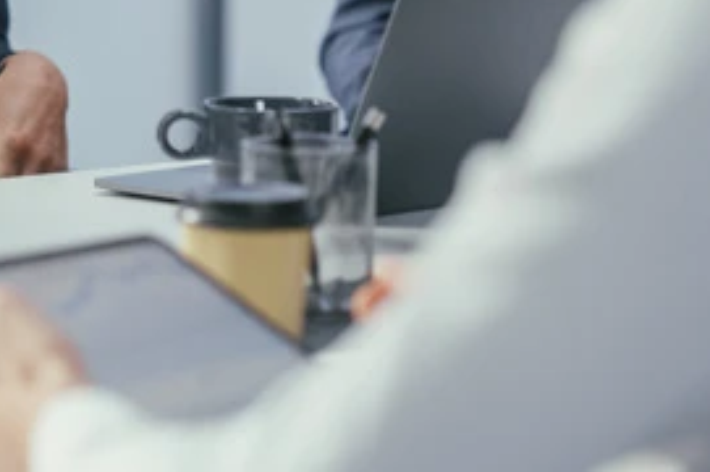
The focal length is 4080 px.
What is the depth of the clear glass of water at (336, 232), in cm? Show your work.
Endpoints: (314, 134), (314, 314)
True span ≈ 14.8 cm
Span in pixels = 314 - 134 = 180 px
Depth = focal length · true span / span in pixels = 4080 · 14.8 / 180 = 335.5 cm
